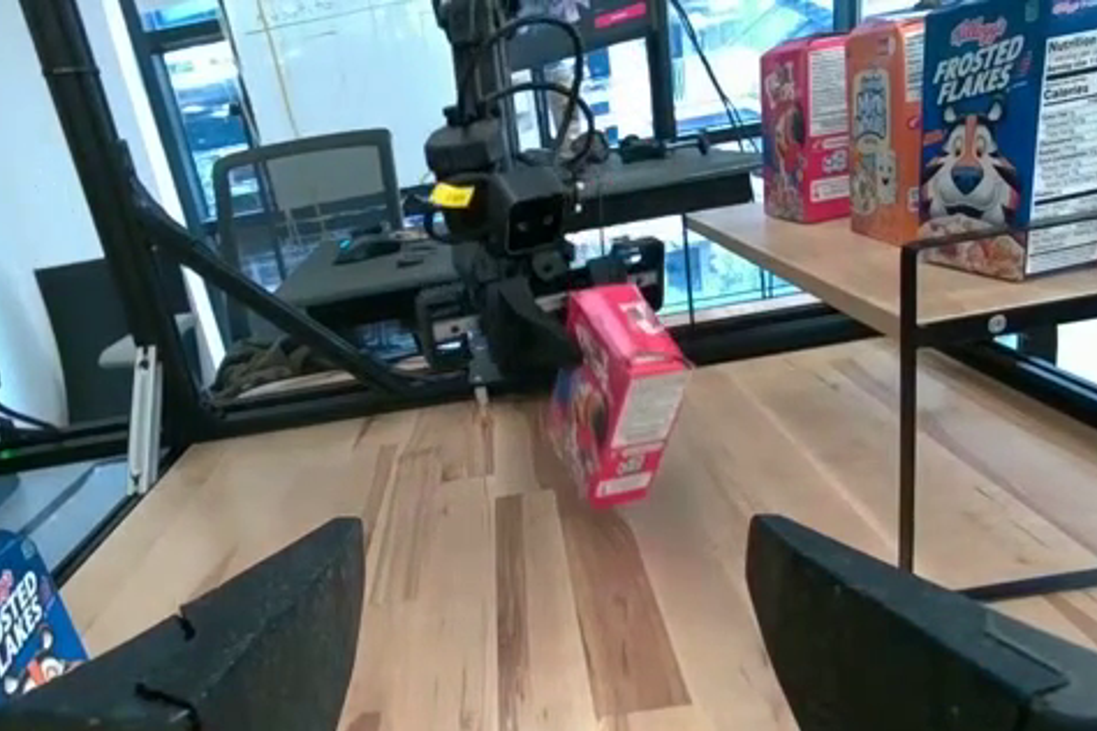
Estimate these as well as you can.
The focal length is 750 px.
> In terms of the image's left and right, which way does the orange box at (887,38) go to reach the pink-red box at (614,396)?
left
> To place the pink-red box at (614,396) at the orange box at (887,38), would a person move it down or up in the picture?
up
